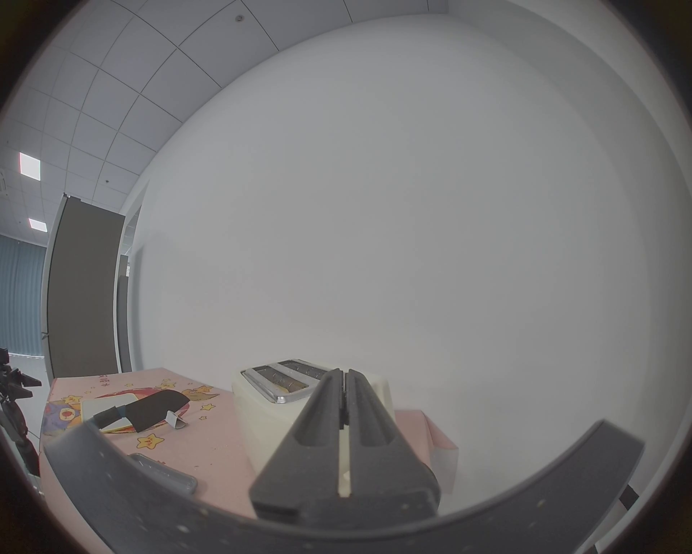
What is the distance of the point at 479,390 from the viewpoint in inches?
11.40

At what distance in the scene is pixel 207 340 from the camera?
21.43 inches

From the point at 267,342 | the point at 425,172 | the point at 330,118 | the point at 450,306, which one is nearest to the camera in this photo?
the point at 450,306

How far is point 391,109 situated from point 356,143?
0.549 feet

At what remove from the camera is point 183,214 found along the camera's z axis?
727 millimetres

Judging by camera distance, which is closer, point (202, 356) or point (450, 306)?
point (450, 306)

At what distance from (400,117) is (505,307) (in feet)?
1.796

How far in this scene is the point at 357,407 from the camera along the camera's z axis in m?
0.066

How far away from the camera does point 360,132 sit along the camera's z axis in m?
0.455

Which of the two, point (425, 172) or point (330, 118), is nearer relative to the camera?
point (425, 172)

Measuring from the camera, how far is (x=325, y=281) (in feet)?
1.412

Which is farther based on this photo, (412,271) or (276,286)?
(276,286)

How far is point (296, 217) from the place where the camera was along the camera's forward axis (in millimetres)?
485

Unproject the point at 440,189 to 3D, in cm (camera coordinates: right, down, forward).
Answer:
(21.5, -19.7, 37.0)

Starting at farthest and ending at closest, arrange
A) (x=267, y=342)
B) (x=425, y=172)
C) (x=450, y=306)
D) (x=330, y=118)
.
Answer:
(x=330, y=118)
(x=267, y=342)
(x=425, y=172)
(x=450, y=306)

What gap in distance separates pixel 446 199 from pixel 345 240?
0.246 metres

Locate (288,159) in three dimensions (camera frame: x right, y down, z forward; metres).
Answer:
(-0.182, -0.378, 0.527)

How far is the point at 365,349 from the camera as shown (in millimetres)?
378

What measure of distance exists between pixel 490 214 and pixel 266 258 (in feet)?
1.848

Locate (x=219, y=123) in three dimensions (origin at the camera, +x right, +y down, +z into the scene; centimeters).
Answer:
(-78.3, -95.7, 81.2)

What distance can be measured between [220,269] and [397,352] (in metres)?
0.594

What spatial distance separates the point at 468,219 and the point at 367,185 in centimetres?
24.6

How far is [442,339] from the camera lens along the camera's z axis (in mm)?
331
